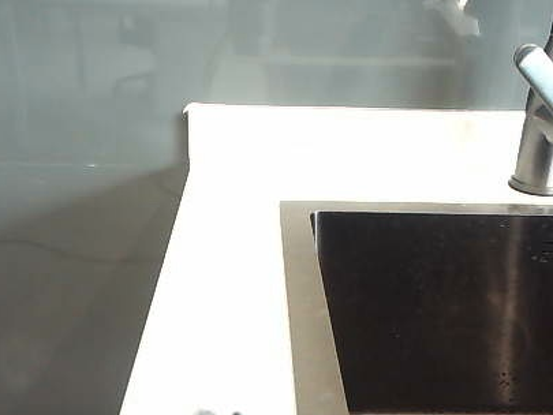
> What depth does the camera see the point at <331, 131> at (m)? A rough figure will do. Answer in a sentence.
It's about 0.63 m away.
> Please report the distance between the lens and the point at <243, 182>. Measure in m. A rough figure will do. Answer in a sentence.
The depth is 0.58 m.
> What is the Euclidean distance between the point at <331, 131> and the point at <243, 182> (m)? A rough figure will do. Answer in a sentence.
I get 0.11 m.
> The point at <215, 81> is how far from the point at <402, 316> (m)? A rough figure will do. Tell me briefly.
0.29 m or so.
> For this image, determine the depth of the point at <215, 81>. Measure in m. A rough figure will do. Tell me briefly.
0.61 m, roughly.
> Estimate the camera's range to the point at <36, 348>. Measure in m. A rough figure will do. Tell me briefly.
0.72 m or so.
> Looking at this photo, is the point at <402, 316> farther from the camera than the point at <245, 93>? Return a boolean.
false
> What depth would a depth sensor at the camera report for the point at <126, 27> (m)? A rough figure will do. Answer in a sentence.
The point at <126, 27> sits about 0.59 m away.
